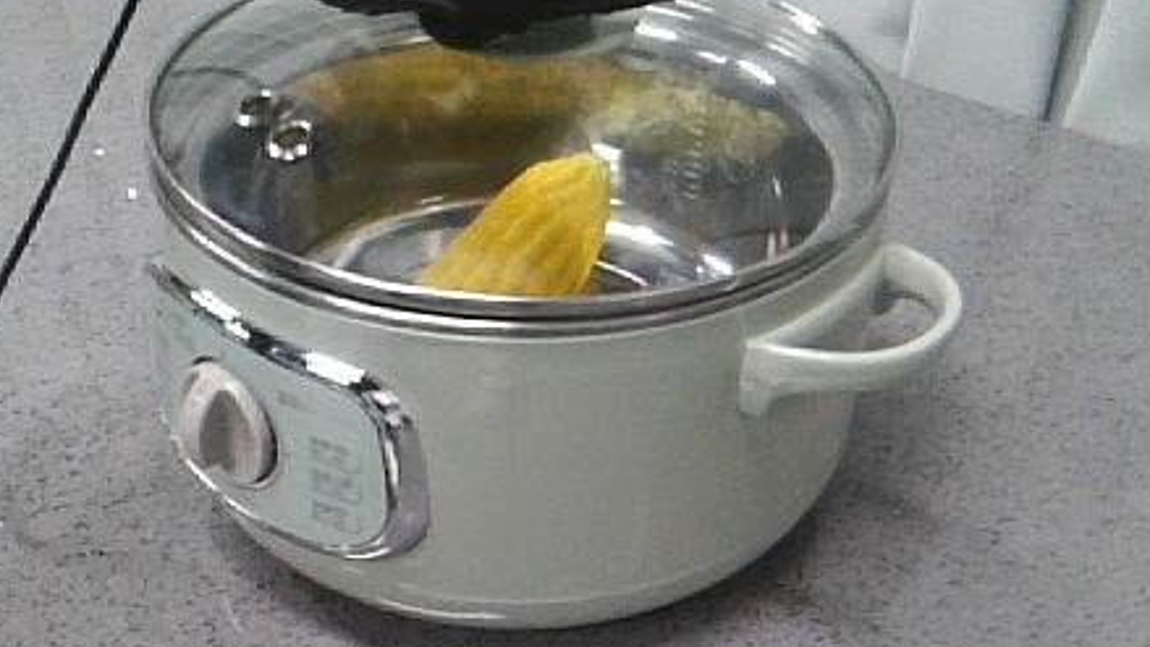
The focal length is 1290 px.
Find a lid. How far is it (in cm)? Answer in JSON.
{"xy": [323, 142], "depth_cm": 49.0}
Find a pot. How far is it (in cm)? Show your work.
Location: (459, 457)
Edge pixels: (153, 316), (956, 286)
Apparent span = sqrt((956 - 153)^2 + (316 - 286)^2) = 804 px
Actual span ≈ 23.6 cm
Depth = focal length * actual span / apparent span = 1290 * 23.6 / 804 = 37.9 cm
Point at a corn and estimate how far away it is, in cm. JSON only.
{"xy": [533, 242], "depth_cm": 44.4}
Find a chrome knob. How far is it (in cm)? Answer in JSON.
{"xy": [226, 430], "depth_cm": 37.9}
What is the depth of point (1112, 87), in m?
0.676
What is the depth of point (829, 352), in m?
0.368
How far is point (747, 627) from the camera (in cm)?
43.6
